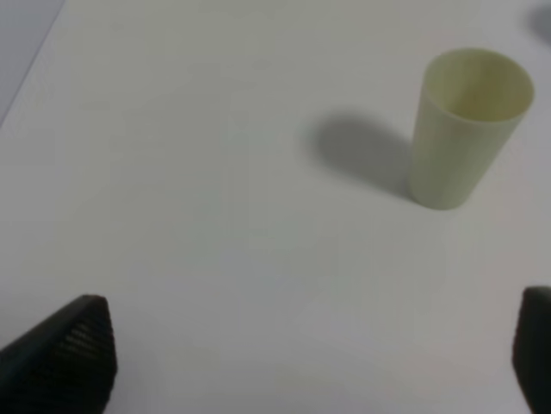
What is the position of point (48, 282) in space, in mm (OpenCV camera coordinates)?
(-155, 48, 352)

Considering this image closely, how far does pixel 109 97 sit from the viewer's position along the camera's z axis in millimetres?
452

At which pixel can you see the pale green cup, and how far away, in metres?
(470, 126), 0.298 metres

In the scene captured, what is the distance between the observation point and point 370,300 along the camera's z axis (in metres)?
0.348

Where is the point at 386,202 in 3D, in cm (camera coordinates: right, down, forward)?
(8.0, -0.6, 39.3)

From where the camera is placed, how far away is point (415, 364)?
323 millimetres

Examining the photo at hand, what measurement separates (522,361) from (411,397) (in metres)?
0.206

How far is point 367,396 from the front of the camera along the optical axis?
0.310 m

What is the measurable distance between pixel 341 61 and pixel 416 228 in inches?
7.09

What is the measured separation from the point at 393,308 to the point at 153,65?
0.301m

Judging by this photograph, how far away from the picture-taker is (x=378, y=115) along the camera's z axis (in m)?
0.439

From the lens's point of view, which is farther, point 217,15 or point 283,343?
point 217,15

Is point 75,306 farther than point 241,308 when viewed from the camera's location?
No

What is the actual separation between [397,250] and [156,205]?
0.179 metres

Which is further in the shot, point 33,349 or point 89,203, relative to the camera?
point 89,203

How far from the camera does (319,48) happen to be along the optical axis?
1.589 ft

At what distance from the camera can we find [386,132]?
42.9 centimetres

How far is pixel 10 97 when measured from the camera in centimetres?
45.2
